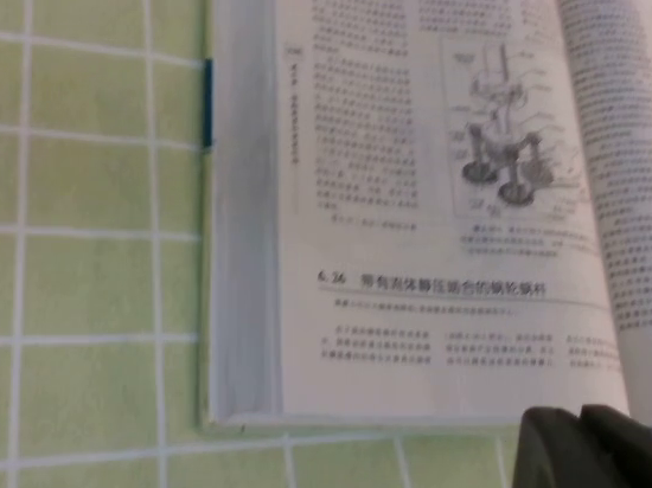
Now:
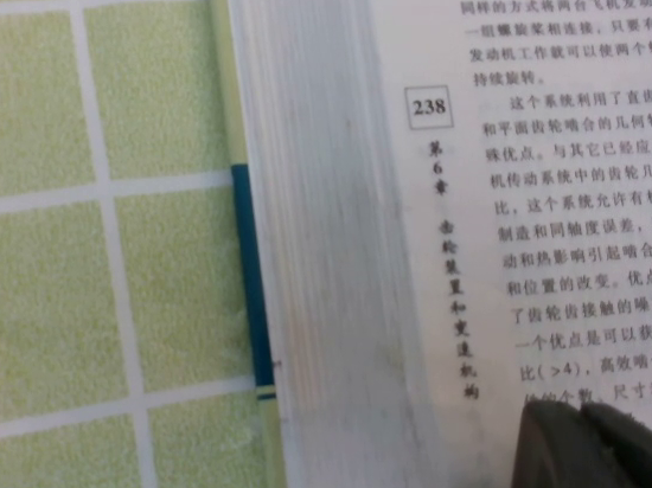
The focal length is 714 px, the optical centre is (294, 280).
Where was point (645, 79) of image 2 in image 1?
[384, 63]
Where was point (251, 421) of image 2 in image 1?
[199, 160]
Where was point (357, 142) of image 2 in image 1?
[260, 59]
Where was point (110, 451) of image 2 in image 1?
[136, 156]
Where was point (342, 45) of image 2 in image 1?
[258, 19]
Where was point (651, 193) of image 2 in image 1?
[379, 107]
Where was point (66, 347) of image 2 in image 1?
[120, 111]
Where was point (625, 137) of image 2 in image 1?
[372, 83]
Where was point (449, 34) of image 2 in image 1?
[305, 26]
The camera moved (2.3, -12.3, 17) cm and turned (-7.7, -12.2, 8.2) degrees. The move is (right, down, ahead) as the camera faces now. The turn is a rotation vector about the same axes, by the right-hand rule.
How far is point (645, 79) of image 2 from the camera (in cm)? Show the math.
Same point in image 1: (384, 63)
Lens distortion: small
Without the rotation = (384, 63) rotated by (7.7, 12.2, -8.2) degrees = (511, -84)
Disparity in y = -84 - 79 = -163 px
Pixels from centre = -84 - 280 = -364 px
Depth = (focal length * move down - pixels from centre * move ahead) / disparity = (714 * (-12.3) - (-364) * 17) / (-163) = (-8782.2 - (-6188)) / (-163) = -2594.2 / (-163) = 15.9 cm
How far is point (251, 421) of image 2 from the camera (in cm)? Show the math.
Same point in image 1: (199, 160)
Lens distortion: small
Without the rotation = (199, 160) rotated by (7.7, 12.2, -8.2) degrees = (327, 64)
Disparity in y = 64 - 421 = -357 px
Pixels from centre = 64 - 280 = -216 px
Depth = (focal length * move down - pixels from centre * move ahead) / disparity = (714 * (-12.3) - (-216) * 17) / (-357) = (-8782.2 - (-3672)) / (-357) = -5110.2 / (-357) = 14.3 cm
